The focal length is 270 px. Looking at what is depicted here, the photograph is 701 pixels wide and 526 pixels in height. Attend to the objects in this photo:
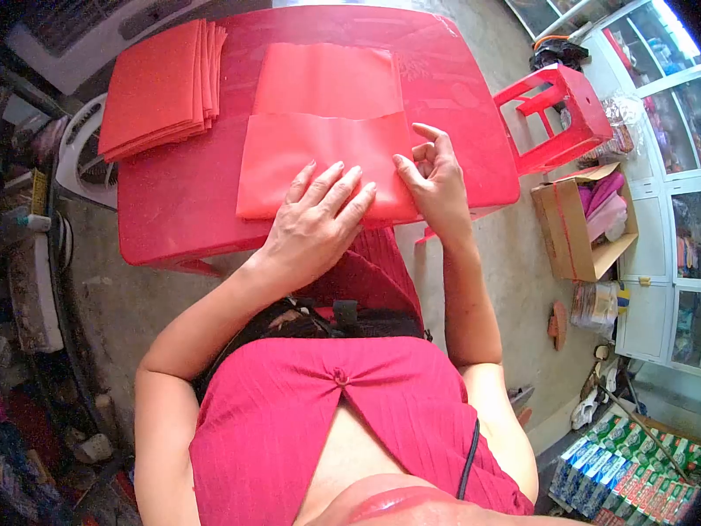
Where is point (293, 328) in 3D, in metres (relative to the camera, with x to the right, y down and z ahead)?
(-0.067, 0.077, 0.307)

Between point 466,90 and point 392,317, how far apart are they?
418 millimetres

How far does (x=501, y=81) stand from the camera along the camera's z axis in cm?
95.9

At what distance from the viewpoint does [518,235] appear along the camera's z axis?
95.3 centimetres

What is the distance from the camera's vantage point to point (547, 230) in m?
0.93

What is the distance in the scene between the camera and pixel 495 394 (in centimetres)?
27.6

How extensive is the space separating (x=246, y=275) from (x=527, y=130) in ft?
4.79

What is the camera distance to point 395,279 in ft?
1.53

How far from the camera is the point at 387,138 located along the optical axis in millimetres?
321

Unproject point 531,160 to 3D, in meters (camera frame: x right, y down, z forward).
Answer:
(0.684, -0.391, 0.799)

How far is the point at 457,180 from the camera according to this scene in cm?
27.0

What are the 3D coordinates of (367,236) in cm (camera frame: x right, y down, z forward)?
(3.0, -4.6, 47.3)

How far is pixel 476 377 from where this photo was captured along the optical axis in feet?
1.00

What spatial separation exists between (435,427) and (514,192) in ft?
1.23

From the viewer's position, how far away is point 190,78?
0.852ft

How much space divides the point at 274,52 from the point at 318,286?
0.38 metres

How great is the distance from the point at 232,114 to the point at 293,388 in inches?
13.78
